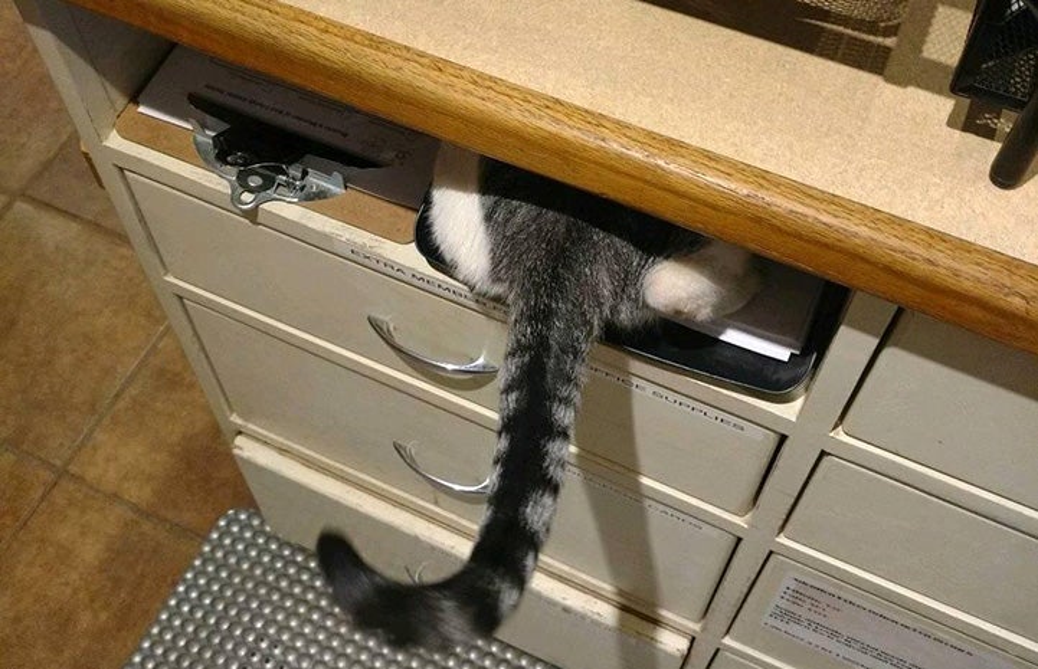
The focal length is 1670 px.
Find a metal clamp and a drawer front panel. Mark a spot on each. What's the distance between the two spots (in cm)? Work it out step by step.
Metal clamp: pixel (268, 158), depth ≈ 118.1 cm
Drawer front panel: pixel (451, 335), depth ≈ 121.0 cm
Difference in the image plane ≈ 18.0 cm
Depth difference = 121.0 - 118.1 = 2.9 cm
Straight-line distance = √(difference in the image plane² + depth difference²) = √(18.0² + 2.9²) = 18.2 cm
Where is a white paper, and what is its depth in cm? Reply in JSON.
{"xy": [297, 121], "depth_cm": 119.4}
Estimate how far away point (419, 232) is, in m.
1.140
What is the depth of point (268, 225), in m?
1.196
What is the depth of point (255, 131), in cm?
118.9
